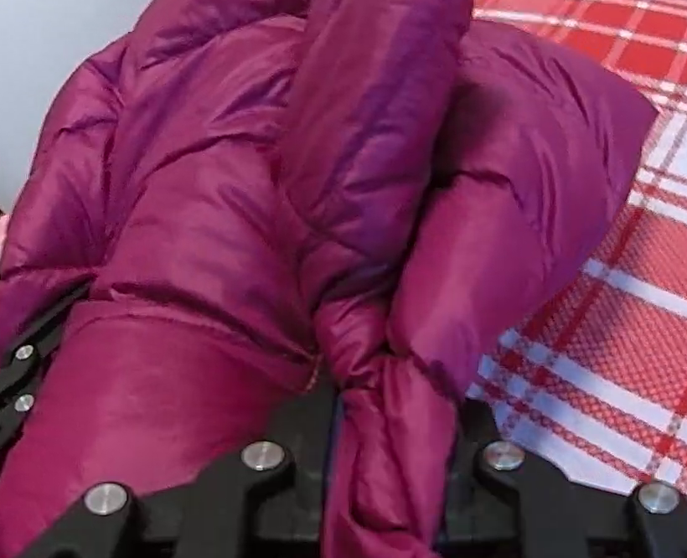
Is the spot at (2, 150) or is the spot at (471, 246) the farther one from the camera?
Answer:
the spot at (2, 150)
Give me the depth of the spot at (493, 211).
Answer:
11 centimetres
Would you say the spot at (302, 455) or the spot at (683, 308) is farther from the camera?
Answer:
the spot at (683, 308)
Estimate the distance between the camera and the spot at (464, 446).
Answer:
9 centimetres
